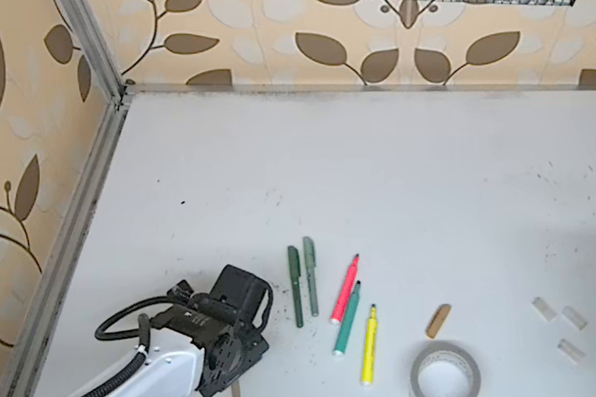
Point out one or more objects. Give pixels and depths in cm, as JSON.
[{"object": "clear tape roll", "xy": [446, 380], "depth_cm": 86.3}]
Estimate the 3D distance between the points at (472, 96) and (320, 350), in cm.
58.4
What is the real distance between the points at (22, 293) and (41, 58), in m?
0.386
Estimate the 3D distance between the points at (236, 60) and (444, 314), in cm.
63.6
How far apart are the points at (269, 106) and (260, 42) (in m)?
0.127
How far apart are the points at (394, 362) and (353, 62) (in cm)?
59.4
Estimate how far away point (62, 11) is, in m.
1.088
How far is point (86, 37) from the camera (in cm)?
115.0
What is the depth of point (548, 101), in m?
1.227
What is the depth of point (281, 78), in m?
1.244
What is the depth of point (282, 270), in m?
0.973
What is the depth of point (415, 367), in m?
0.842
